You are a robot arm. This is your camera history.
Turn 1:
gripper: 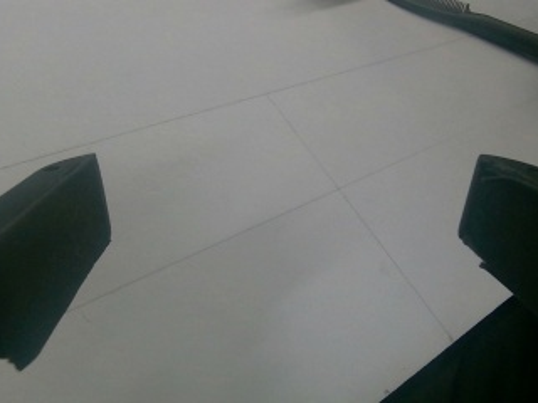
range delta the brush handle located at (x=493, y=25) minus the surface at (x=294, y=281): 172 millimetres.
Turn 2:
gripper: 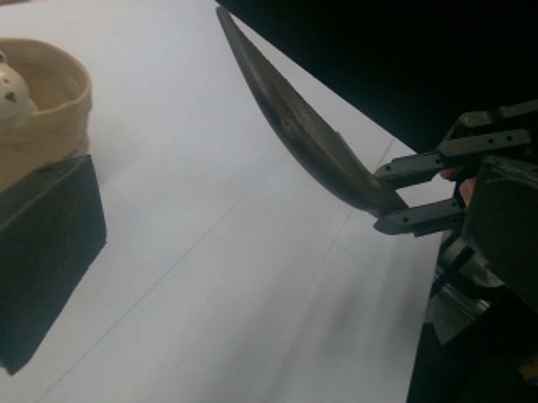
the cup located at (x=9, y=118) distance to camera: 180 millimetres.
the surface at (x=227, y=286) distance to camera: 271 millimetres.
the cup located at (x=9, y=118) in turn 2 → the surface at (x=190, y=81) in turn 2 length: 242 millimetres.
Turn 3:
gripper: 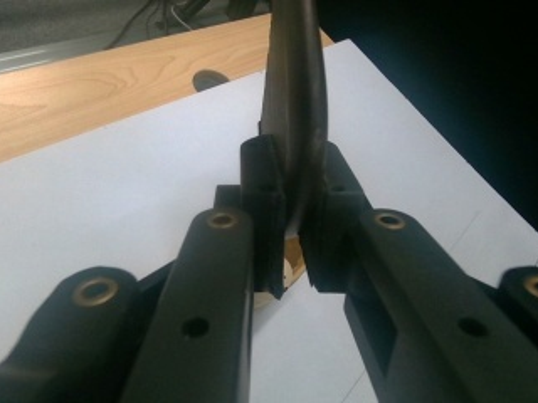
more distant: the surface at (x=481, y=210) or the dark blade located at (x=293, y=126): The surface at (x=481, y=210).
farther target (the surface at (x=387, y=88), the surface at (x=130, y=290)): The surface at (x=387, y=88).
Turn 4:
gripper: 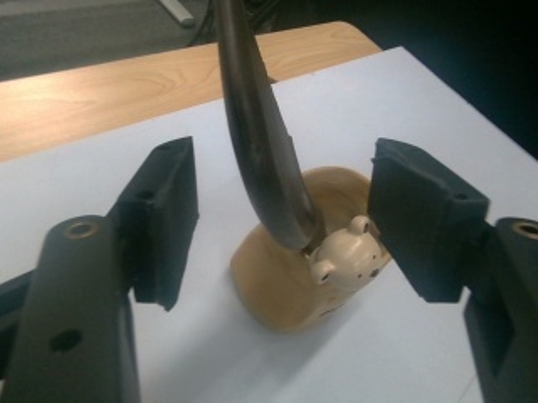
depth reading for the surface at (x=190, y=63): 386 millimetres.
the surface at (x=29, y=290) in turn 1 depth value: 62 millimetres.
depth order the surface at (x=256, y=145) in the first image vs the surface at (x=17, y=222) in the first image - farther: The surface at (x=256, y=145) in the first image.
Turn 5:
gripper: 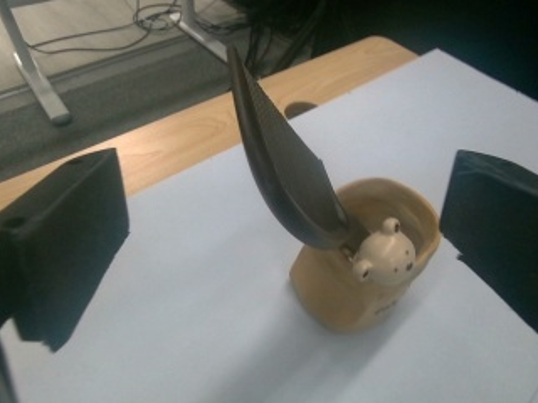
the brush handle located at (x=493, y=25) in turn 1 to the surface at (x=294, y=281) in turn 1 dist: 350 millimetres.
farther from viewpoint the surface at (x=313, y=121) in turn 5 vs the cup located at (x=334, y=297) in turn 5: The surface at (x=313, y=121) in turn 5.
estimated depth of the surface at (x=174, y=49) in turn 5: 1663 millimetres.
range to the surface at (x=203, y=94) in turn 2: 395 millimetres.
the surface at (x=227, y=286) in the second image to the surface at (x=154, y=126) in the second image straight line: 166 millimetres.
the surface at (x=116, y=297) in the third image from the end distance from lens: 60 millimetres.
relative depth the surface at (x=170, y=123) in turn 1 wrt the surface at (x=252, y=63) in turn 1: -49 millimetres.
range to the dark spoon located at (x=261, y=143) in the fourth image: 59 millimetres.
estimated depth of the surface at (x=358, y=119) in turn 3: 462 millimetres.
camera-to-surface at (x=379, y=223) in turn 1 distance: 228 millimetres.
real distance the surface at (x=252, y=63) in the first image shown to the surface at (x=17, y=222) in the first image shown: 254 millimetres.
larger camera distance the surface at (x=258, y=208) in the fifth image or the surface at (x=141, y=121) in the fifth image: The surface at (x=141, y=121) in the fifth image.
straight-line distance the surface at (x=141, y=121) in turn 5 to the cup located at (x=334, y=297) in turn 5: 1256 millimetres.
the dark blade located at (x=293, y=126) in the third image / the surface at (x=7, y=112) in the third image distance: 325 millimetres.
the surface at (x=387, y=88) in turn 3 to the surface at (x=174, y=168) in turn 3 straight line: 352 millimetres.
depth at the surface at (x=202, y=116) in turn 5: 416 millimetres.
